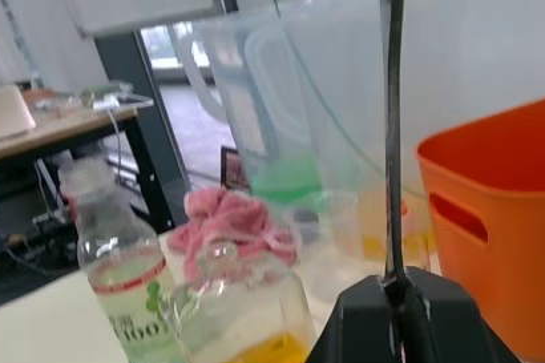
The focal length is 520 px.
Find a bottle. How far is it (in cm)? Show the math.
Pixel: (120, 254)
Opposite edges: (91, 284), (160, 250)
Apparent size = √((160 − 91)² + (284 − 250)²) = 77 px
Physical size ≈ 6.1 cm
Distance = focal length × physical size ÷ apparent size = 520 × 6.1 ÷ 77 = 41.2 cm
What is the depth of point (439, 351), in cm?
6.8
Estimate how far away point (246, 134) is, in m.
0.69
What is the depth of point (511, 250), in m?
0.35
